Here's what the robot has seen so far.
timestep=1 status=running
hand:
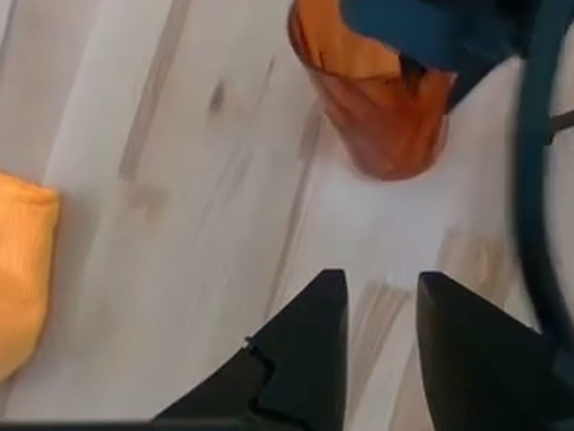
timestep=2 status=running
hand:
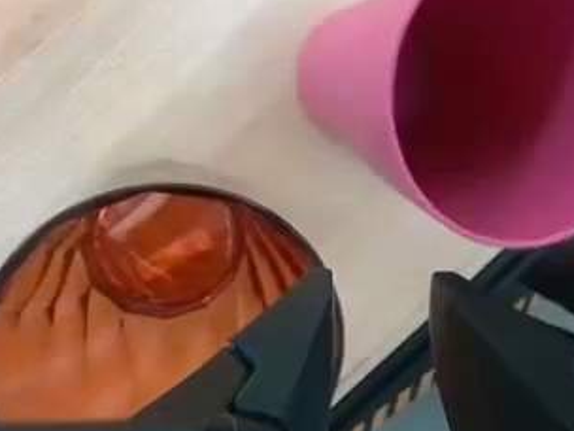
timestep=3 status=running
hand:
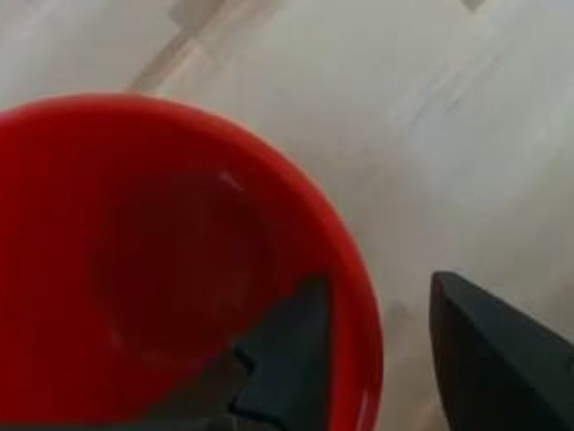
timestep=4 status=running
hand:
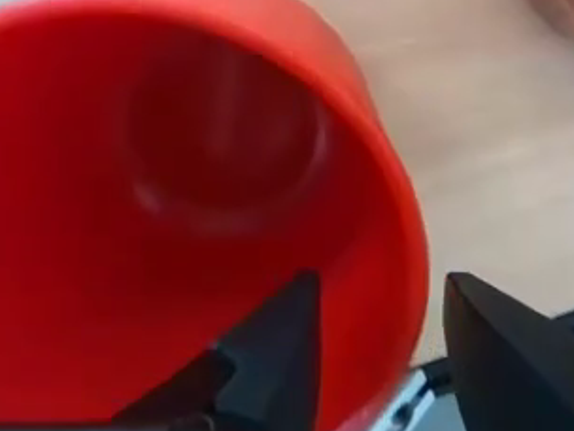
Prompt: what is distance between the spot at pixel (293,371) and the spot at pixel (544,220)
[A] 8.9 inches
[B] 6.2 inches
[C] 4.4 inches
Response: [B]

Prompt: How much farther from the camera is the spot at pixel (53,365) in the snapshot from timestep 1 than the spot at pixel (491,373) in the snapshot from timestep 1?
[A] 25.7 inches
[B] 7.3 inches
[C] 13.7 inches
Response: [C]

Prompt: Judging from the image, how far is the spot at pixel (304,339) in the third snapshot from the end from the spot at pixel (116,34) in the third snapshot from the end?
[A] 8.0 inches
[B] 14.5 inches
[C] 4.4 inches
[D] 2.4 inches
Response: [A]

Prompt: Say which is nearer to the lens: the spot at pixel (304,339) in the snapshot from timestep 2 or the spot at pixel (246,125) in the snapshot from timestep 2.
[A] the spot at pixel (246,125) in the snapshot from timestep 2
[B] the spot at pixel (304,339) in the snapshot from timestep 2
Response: [B]

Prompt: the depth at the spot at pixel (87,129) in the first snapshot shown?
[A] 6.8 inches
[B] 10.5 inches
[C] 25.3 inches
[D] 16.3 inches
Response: [D]

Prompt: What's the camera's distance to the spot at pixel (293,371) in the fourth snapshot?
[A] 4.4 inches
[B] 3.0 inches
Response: [B]

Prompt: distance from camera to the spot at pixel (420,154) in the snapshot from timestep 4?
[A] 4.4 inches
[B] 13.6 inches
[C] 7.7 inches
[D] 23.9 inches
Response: [C]

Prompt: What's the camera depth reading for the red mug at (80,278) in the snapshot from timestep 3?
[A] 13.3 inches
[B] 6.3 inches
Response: [B]

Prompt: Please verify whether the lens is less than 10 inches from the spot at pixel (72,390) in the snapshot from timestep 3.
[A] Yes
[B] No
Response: [A]

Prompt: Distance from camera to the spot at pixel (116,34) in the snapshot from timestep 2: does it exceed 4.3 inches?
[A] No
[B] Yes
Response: [B]

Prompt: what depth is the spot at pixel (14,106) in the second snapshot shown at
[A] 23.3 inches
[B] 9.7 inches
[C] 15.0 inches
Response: [B]

